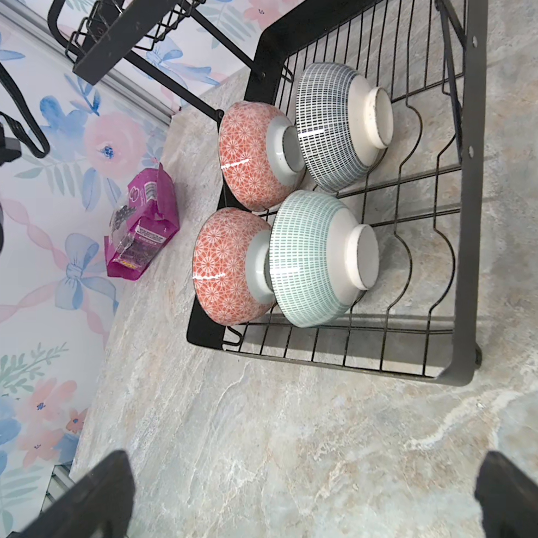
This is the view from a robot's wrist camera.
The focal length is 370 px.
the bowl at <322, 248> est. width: 9.2 centimeters
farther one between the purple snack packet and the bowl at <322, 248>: The purple snack packet
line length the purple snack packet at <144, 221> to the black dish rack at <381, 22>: 45.2 centimeters
